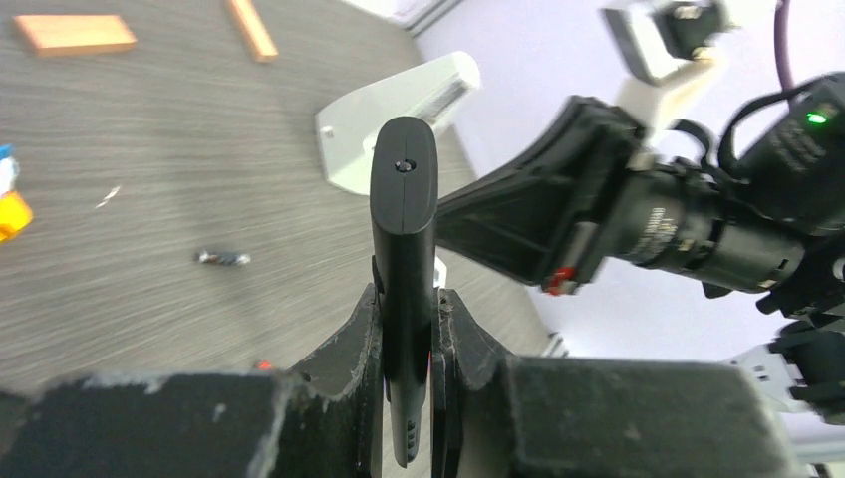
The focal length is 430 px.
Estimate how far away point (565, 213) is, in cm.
22.8
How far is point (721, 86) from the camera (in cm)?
69.2
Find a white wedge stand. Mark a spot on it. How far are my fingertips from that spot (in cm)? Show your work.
Where the fingertips would meet: at (413, 293), depth ≈ 14.9 cm
White wedge stand: at (426, 92), depth ≈ 45.9 cm
Ahead = object depth − fingertip depth = 45.9 − 14.9 = 31.0 cm
Right of the fingertips ≈ 0.8 cm
Down from the fingertips ≈ -17.6 cm
Total distance = √(ahead² + right² + down²) = √(31.0² + 0.8² + (-17.6)²) = 35.7 cm
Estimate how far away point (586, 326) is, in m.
0.863
